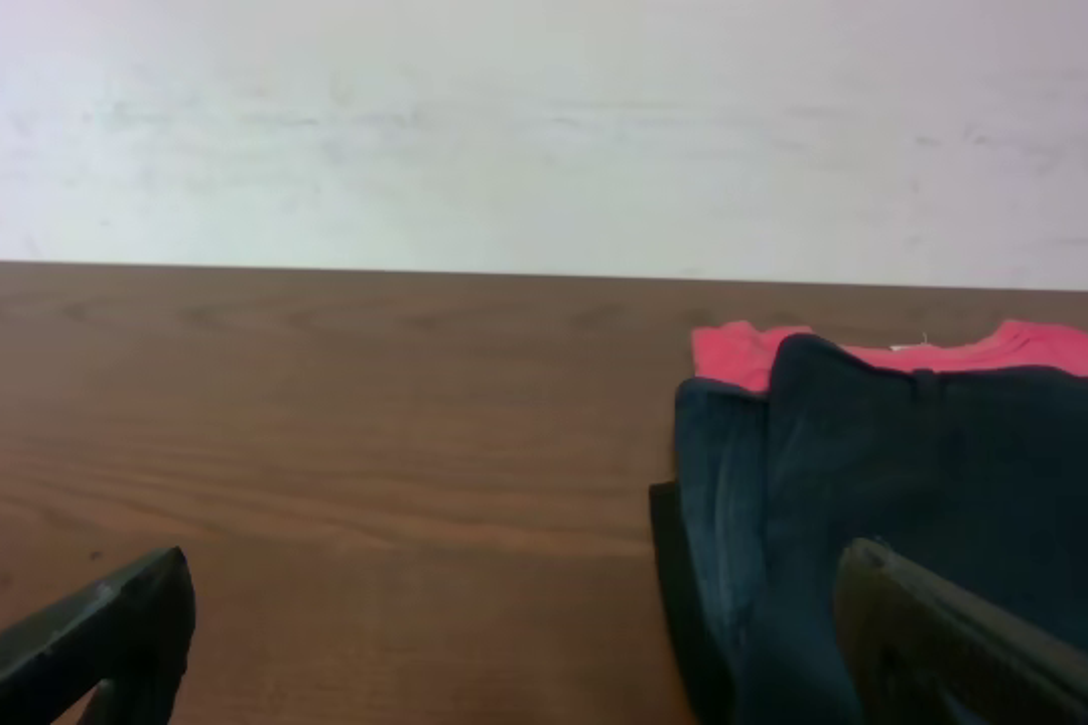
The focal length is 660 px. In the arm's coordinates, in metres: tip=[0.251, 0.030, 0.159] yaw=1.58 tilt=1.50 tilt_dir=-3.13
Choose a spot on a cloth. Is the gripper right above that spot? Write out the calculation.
Cloth: at (736, 351)
Where the gripper would land: below the picture
Error right in the picture ≈ 0.146 m
Error up in the picture ≈ 0.317 m
Picture right, in the arm's axes = (cos(yaw), sin(yaw)) = (cos(1.58), sin(1.58)) = (-0.009, 1.000)
Picture up, in the arm's axes = (-sin(yaw), cos(yaw)) = (-1.000, -0.009)
Move = error right · picture right + error up · picture up = 0.146 · (-0.009, 1.000) + 0.317 · (-1.000, -0.009) = (-0.318, 0.143) m
Goal = tip + move = (0.251, 0.030) + (-0.318, 0.143) = (-0.067, 0.173) m
Length of the move = √((-0.318)² + 0.143²) = 0.349 m
Lined up (within 0.02 m)? 0.349 ≥ 0.02, so no
